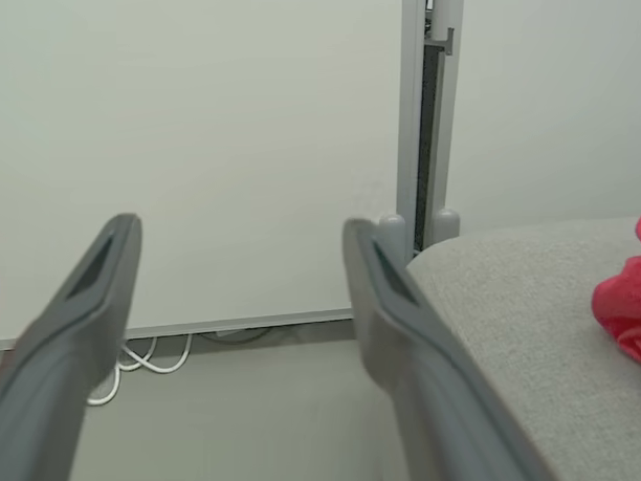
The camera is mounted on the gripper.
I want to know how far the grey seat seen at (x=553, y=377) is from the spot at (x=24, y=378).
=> ~332mm
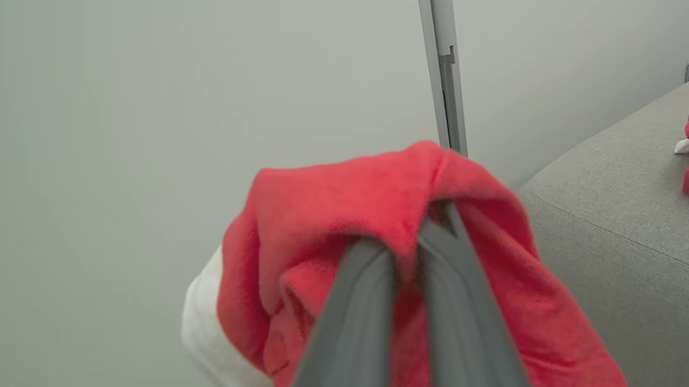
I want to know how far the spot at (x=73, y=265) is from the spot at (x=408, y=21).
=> ~570mm
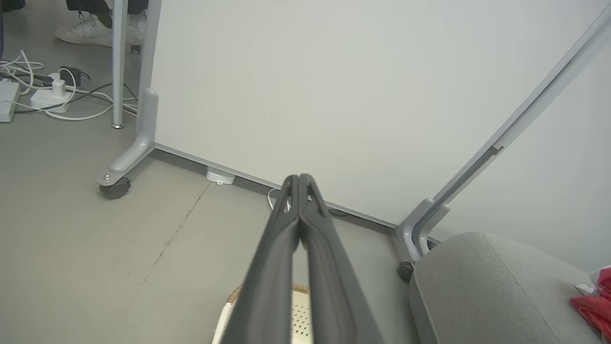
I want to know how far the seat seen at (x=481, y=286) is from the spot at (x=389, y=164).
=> ~393mm
